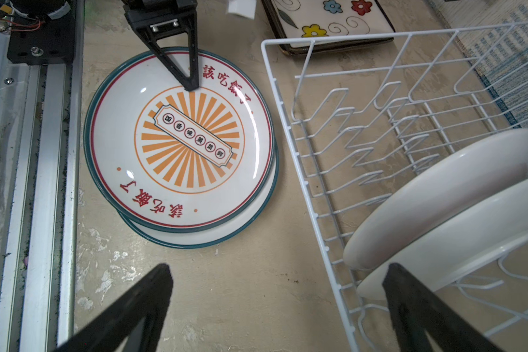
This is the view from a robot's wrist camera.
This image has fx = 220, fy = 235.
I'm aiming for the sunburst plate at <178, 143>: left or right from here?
left

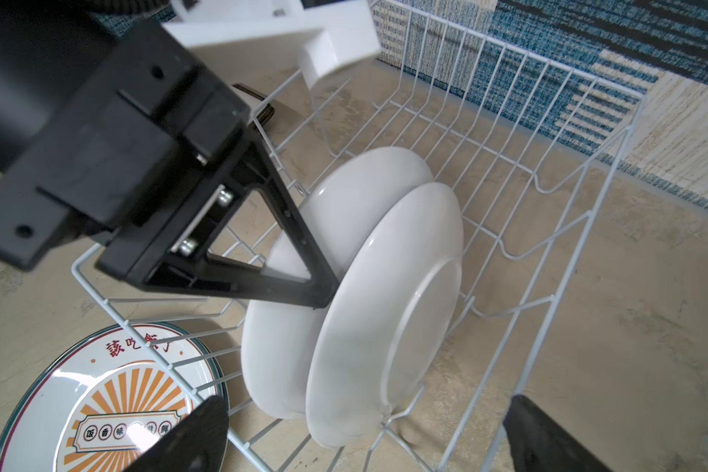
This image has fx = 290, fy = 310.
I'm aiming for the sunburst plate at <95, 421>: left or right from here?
left

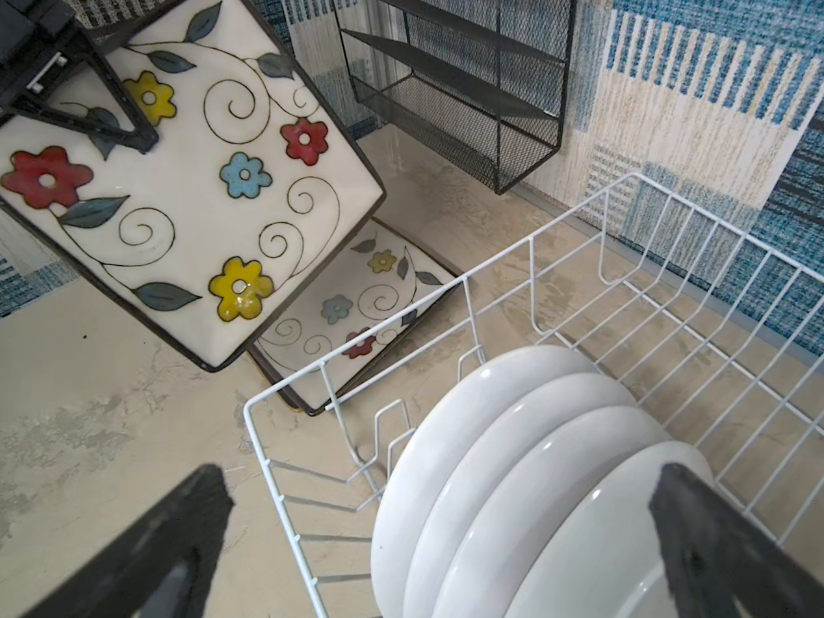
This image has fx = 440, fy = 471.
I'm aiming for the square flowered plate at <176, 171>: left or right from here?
left

